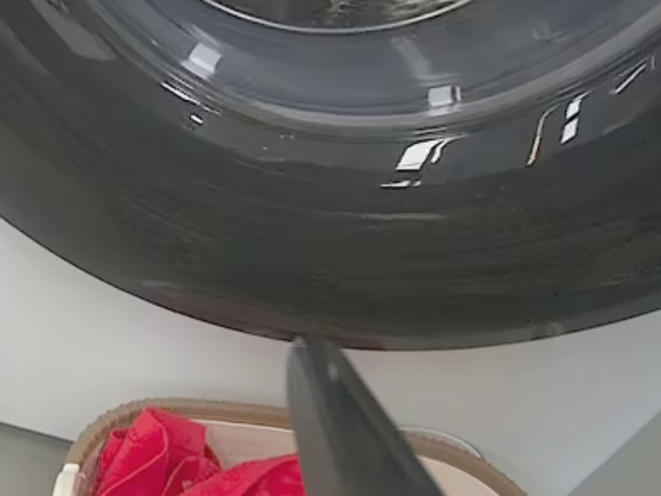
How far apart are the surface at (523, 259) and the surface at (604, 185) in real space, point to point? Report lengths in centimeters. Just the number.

4.9

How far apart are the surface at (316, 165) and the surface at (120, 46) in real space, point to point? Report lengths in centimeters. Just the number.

11.2

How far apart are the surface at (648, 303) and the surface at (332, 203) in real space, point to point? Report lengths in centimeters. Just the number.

16.3

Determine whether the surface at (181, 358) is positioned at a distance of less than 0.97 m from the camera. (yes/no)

yes

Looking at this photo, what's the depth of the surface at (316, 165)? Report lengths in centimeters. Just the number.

41.6

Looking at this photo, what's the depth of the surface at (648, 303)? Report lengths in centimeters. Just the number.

45.0

